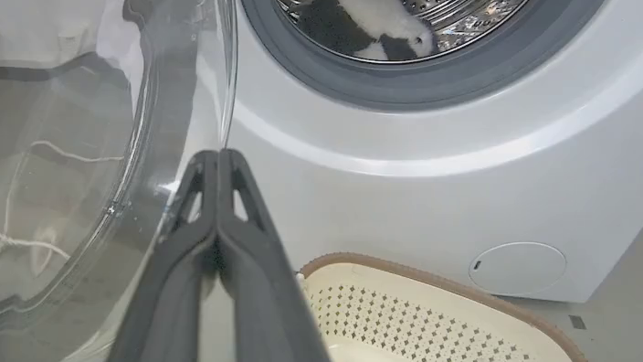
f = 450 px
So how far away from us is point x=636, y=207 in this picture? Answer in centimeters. 57.5 cm
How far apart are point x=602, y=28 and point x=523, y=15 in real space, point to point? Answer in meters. 0.067 m
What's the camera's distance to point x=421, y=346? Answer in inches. 24.3 in
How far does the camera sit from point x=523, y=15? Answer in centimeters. 47.9 cm
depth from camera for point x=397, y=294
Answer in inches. 22.9 in
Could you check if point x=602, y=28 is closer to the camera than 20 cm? no
